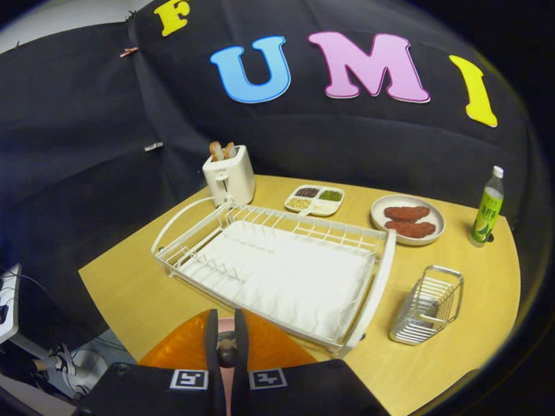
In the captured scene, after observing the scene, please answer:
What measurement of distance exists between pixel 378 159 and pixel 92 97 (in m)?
1.19

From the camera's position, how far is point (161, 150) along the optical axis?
0.98 m

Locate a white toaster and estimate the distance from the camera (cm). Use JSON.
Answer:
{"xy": [229, 174], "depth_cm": 60.2}

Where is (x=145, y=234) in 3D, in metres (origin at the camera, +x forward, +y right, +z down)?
(0.584, -0.395, 0.090)

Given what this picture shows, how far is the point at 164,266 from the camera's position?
392 mm

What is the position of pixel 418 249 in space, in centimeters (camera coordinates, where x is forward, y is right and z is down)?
(40.4, 31.1, 9.2)

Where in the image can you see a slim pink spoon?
[228,382]

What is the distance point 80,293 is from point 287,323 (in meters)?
1.07

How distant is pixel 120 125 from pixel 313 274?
1035 millimetres

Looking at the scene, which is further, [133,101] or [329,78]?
[133,101]

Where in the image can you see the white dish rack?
[374,281]

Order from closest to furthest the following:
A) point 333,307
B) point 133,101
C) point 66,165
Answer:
1. point 333,307
2. point 66,165
3. point 133,101

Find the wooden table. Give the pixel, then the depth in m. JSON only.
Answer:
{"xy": [128, 293], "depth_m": 0.368}

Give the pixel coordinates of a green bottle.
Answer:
(487,206)

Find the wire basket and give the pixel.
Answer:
(427, 305)

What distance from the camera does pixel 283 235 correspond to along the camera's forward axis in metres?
0.49

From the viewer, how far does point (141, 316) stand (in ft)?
1.02

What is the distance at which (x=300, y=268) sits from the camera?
1.304ft

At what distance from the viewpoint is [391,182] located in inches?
26.62

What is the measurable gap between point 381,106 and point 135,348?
0.89m

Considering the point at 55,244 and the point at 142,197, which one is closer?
the point at 55,244

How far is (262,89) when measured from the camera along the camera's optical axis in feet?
2.26

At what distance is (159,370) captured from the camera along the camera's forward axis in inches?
2.04
